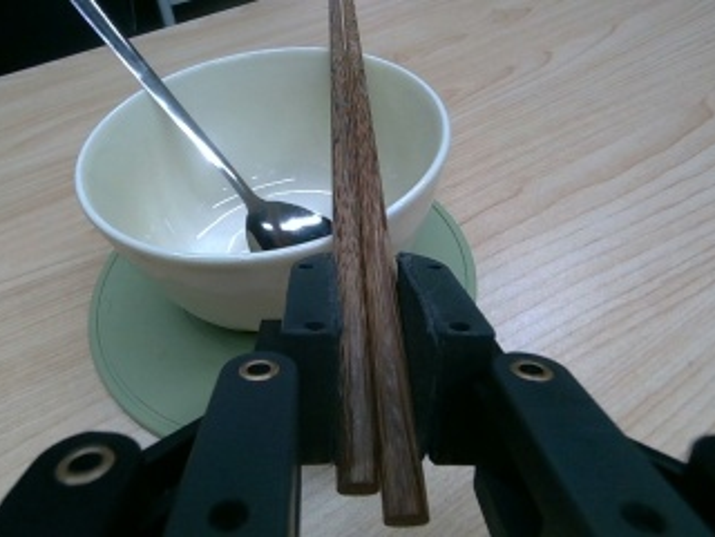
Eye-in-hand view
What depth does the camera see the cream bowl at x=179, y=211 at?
19.5cm

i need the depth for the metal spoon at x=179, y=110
18.0cm

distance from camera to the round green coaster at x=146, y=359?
17.4cm

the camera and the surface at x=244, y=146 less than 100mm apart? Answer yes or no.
no

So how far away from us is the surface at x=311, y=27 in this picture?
38.2cm

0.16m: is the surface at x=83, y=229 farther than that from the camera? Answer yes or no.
yes

